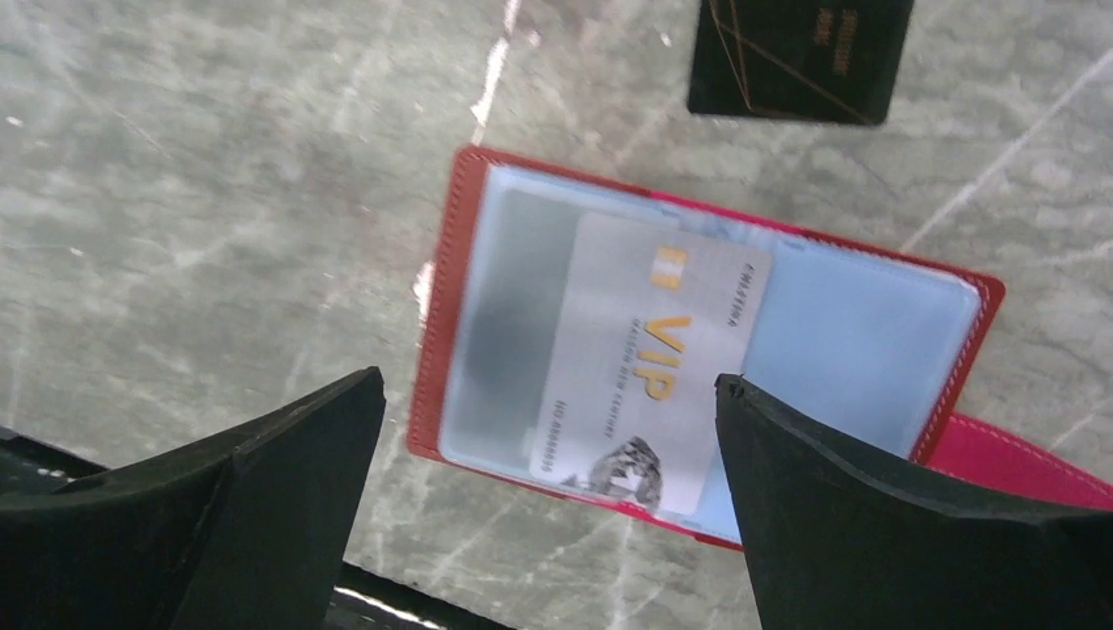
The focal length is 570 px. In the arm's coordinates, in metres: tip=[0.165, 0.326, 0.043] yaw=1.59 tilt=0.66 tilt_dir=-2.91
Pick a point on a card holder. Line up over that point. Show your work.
Card holder: pixel (452, 302)
Spot straight below the gripper: (560, 356)
Gap right in the picture ~ -0.035 m
Gap up in the picture ~ 0.015 m
Picture right, in the arm's axes = (cos(yaw), sin(yaw)) = (cos(1.59), sin(1.59)) = (-0.019, 1.000)
Picture up, in the arm's axes = (-sin(yaw), cos(yaw)) = (-1.000, -0.019)
Move = gap right * picture right + gap up * picture up = -0.035 * (-0.019, 1.000) + 0.015 * (-1.000, -0.019) = (-0.014, -0.035) m
Target = tip + move = (0.165, 0.326) + (-0.014, -0.035) = (0.151, 0.291) m
Distance to move = sqrt((-0.014)**2 + (-0.035)**2) = 0.038 m
Lined up before moving (within 0.02 m)? 0.038 >= 0.02, so no
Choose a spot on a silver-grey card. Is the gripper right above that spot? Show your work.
Silver-grey card: pixel (658, 356)
Spot straight below the gripper: (560, 356)
Gap right in the picture ~ 0.029 m
Gap up in the picture ~ 0.000 m
Picture right, in the arm's axes = (cos(yaw), sin(yaw)) = (cos(1.59), sin(1.59)) = (-0.019, 1.000)
Picture up, in the arm's axes = (-sin(yaw), cos(yaw)) = (-1.000, -0.019)
Move = gap right * picture right + gap up * picture up = 0.029 * (-0.019, 1.000) + 0.000 * (-1.000, -0.019) = (-0.001, 0.029) m
Target = tip + move = (0.165, 0.326) + (-0.001, 0.029) = (0.164, 0.355) m
Distance to move = sqrt((-0.001)**2 + 0.029**2) = 0.029 m
Lined up (within 0.02 m)? 0.029 >= 0.02, so no
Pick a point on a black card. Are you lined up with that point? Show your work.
Black card: pixel (802, 54)
Spot straight below the gripper: (560, 356)
Gap right in the picture ~ 0.064 m
Gap up in the picture ~ 0.085 m
Picture right, in the arm's axes = (cos(yaw), sin(yaw)) = (cos(1.59), sin(1.59)) = (-0.019, 1.000)
Picture up, in the arm's axes = (-sin(yaw), cos(yaw)) = (-1.000, -0.019)
Move = gap right * picture right + gap up * picture up = 0.064 * (-0.019, 1.000) + 0.085 * (-1.000, -0.019) = (-0.086, 0.062) m
Target = tip + move = (0.165, 0.326) + (-0.086, 0.062) = (0.079, 0.388) m
Distance to move = sqrt((-0.086)**2 + 0.062**2) = 0.106 m
Lined up (within 0.02 m)? 0.106 >= 0.02, so no
